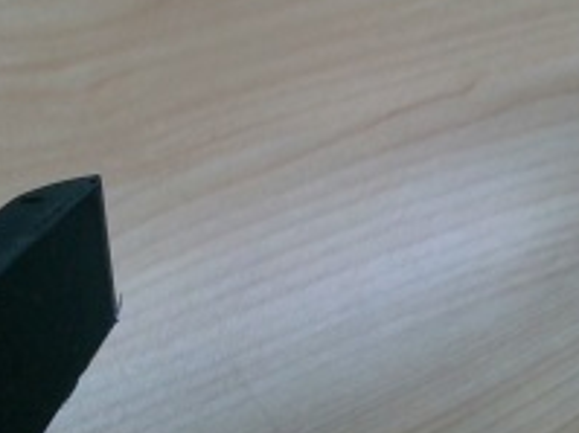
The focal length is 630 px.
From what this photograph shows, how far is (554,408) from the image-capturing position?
170mm

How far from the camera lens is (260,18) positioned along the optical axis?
25.6cm

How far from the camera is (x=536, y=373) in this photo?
0.575 ft

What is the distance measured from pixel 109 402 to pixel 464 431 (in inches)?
3.58

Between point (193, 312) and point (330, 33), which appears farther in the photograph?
point (330, 33)

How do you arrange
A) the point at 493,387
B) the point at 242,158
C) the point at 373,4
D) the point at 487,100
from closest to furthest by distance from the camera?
the point at 493,387 < the point at 242,158 < the point at 487,100 < the point at 373,4

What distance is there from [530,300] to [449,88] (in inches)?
3.60

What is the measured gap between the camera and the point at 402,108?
23.1 centimetres

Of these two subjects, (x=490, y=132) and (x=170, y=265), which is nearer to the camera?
(x=170, y=265)

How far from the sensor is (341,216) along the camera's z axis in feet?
0.66

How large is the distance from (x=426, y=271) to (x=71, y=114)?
0.13 m

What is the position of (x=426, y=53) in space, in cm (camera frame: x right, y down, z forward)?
(5.6, -6.6, 25.0)

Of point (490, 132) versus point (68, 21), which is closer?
point (490, 132)

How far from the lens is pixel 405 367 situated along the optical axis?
174mm

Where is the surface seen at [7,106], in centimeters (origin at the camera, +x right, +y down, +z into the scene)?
(-9.7, -3.8, 22.0)

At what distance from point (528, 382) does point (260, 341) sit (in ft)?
0.24

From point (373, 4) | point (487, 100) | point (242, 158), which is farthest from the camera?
point (373, 4)

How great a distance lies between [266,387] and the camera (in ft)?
0.56

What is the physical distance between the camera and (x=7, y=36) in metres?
0.24

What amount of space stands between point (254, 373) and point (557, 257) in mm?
102

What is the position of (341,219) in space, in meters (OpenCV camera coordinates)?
(0.017, 0.001, 0.201)

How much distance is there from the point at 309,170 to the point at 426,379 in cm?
7.8

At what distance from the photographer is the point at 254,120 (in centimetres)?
22.3
